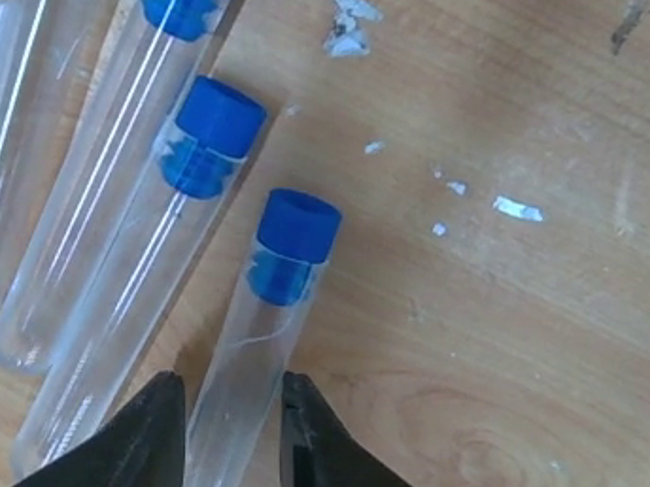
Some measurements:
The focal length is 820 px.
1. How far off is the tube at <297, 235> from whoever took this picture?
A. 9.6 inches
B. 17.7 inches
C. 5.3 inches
C
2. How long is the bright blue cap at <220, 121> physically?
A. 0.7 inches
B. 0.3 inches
A
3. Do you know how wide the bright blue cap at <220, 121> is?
0.4 inches
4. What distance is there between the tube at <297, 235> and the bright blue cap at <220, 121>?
0.9 inches
